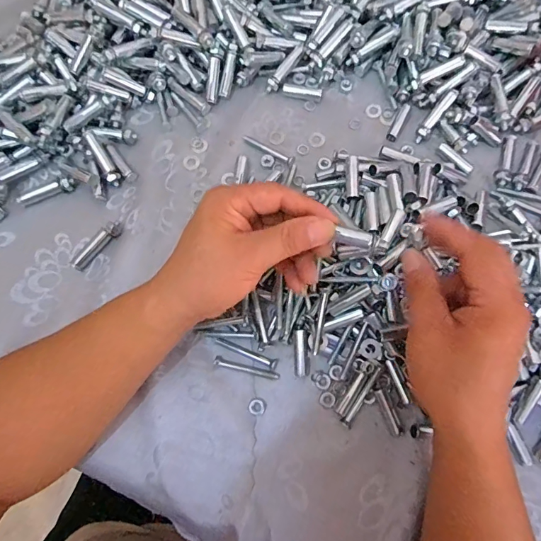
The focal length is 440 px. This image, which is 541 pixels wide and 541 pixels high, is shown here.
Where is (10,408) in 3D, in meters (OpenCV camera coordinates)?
(-0.175, 0.094, 0.297)

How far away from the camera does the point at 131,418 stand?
0.363 meters

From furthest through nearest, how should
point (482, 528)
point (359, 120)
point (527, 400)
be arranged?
point (359, 120) > point (527, 400) > point (482, 528)

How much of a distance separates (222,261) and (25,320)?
21.6cm

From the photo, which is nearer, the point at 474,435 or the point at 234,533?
the point at 474,435

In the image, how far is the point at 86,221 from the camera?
1.379ft

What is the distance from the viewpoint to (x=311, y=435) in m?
0.354

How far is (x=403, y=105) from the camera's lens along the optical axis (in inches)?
17.25

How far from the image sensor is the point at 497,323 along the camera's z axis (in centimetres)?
25.2

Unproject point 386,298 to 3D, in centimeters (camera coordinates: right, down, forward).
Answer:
(9.5, 2.3, 35.1)

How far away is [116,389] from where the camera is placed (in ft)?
1.057

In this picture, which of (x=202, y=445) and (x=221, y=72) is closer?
(x=202, y=445)

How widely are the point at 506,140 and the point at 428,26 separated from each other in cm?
13.3

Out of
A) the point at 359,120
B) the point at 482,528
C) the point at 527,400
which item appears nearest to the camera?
the point at 482,528

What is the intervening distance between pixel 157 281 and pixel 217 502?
0.599ft

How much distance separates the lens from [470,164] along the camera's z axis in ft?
1.367

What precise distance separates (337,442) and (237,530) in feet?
0.341

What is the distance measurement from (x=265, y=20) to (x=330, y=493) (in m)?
0.463

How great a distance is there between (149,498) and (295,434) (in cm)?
12.8

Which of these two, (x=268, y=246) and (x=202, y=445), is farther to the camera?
(x=202, y=445)

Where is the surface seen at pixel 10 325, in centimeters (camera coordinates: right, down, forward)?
(-22.9, 4.9, 38.9)

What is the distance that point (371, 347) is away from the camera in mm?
360

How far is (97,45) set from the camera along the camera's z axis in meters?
0.433
